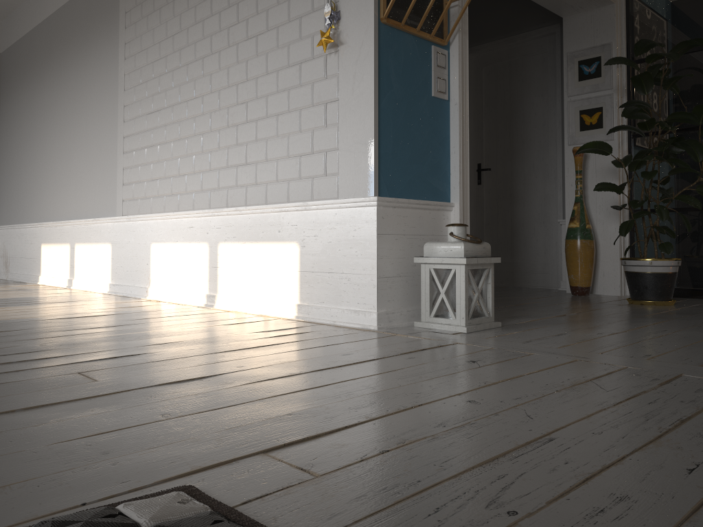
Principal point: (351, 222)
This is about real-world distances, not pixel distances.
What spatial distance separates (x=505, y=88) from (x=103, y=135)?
3600 millimetres

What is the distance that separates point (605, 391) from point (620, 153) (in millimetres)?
3491

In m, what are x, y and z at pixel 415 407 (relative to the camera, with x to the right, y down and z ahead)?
(0.15, 0.43, 1.41)

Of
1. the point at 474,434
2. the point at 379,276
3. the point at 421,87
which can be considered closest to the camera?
the point at 474,434

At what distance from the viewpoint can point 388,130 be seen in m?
2.82

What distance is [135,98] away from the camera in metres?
4.48

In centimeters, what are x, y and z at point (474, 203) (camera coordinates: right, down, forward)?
(120, -18, 592)

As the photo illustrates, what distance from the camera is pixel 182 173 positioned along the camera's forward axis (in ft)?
13.0

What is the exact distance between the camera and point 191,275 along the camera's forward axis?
3.89 meters

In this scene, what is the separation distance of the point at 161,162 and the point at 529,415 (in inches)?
134

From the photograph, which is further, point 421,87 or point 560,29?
point 560,29

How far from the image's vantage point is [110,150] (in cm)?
483

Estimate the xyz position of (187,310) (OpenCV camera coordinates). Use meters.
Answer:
(-0.94, 0.51, 3.50)

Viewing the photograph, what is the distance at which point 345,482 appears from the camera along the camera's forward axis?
3.17ft

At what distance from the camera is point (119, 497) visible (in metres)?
0.91

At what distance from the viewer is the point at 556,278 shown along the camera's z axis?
5.29 meters

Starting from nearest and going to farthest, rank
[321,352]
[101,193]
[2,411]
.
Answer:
[2,411] → [321,352] → [101,193]

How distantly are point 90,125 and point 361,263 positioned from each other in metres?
3.41

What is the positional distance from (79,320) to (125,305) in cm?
72

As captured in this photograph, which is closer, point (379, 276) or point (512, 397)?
point (512, 397)

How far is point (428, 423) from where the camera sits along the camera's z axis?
1.29 metres

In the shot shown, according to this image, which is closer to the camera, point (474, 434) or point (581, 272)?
point (474, 434)

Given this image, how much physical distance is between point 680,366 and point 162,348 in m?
1.74
